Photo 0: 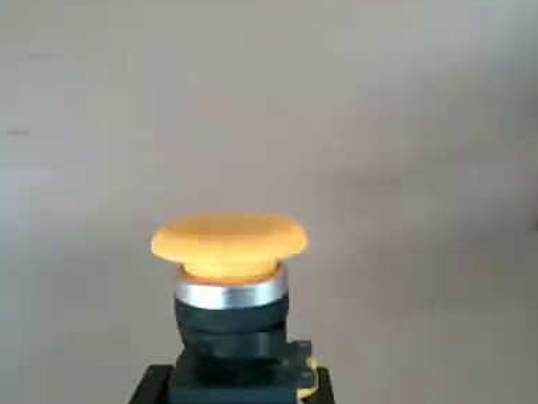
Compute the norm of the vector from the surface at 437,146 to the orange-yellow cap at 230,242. 16.7 centimeters.
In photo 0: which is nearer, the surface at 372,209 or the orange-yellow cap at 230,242 The orange-yellow cap at 230,242.
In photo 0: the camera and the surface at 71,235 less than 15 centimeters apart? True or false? False.
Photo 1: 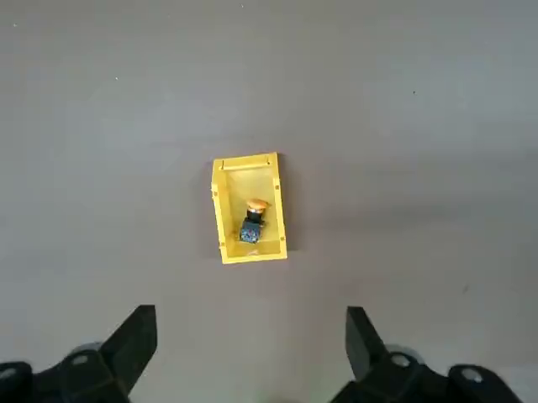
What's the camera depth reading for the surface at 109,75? 58.5 centimeters.
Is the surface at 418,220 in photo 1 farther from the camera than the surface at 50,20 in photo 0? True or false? True.
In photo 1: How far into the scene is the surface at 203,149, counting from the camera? 60.6 centimeters.
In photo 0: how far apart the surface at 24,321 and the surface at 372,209 18.6 centimeters.
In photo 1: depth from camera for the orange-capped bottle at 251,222 59.3 centimeters.
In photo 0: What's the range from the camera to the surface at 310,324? 27.5 centimeters.
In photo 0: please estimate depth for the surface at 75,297 27.7 centimeters.
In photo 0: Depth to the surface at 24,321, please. 27.9 centimeters.
